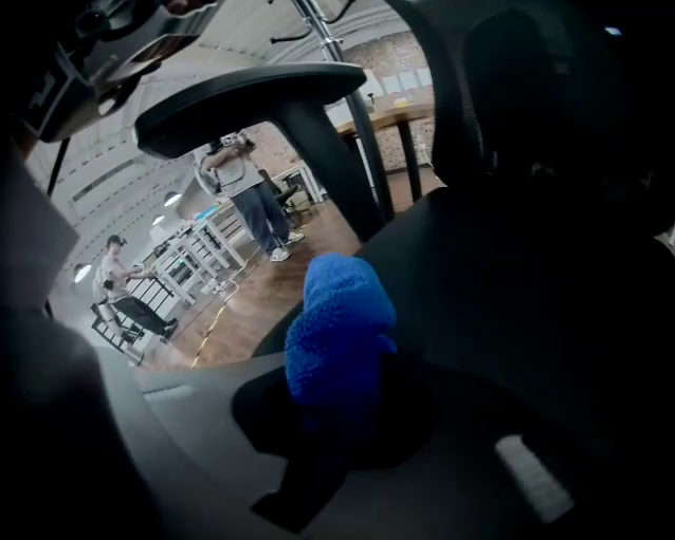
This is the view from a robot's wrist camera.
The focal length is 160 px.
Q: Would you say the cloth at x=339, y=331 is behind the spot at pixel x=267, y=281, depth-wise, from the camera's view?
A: no
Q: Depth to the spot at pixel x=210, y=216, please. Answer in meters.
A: 1.514 m.
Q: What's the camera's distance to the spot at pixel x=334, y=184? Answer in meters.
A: 0.181 m or so.
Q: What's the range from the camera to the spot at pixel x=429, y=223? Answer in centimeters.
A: The camera is 17.8 cm from the spot at pixel x=429, y=223.
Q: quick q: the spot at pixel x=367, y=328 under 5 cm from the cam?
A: no
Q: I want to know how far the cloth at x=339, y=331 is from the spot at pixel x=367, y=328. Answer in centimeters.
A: Around 1.4 cm.
